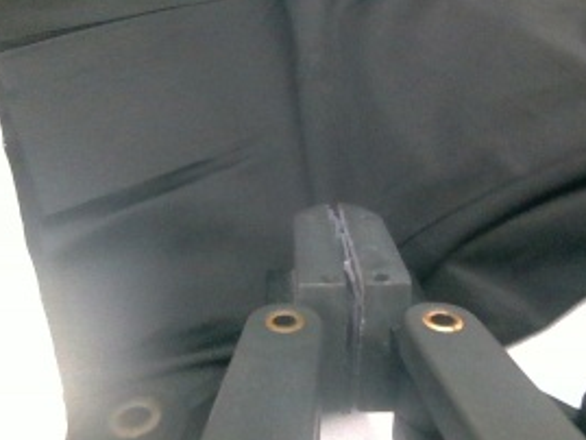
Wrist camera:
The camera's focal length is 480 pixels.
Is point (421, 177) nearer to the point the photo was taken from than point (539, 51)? yes
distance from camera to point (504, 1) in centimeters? 16.8 cm
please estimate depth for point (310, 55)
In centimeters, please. 16.2 cm
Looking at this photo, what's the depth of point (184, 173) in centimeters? 13.9 cm
